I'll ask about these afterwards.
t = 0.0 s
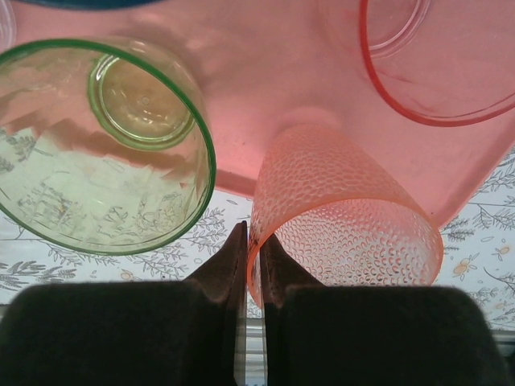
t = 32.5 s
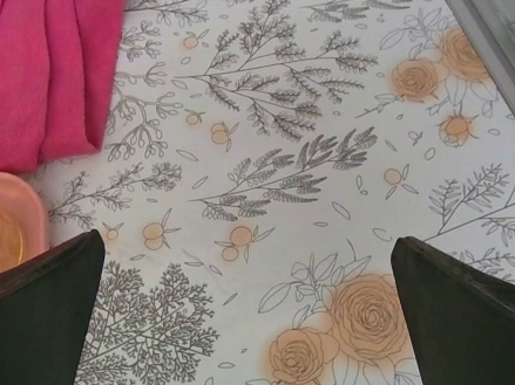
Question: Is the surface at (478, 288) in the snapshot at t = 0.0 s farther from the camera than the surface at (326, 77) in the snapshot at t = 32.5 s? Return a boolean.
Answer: True

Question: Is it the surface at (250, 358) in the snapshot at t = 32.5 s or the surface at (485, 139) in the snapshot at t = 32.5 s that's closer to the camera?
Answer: The surface at (250, 358) in the snapshot at t = 32.5 s

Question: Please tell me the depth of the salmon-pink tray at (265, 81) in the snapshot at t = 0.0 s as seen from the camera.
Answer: Around 19.0 centimetres

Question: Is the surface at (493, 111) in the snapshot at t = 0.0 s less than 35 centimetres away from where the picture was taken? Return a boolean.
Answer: True

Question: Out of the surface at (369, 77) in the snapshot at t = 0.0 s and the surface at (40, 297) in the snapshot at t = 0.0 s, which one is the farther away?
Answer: The surface at (369, 77) in the snapshot at t = 0.0 s

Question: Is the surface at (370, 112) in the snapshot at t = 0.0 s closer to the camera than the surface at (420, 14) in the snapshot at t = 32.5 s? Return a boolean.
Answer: True

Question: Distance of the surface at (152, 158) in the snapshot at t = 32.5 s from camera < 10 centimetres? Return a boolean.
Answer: False

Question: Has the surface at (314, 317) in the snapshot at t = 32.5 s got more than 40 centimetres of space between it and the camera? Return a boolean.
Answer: False

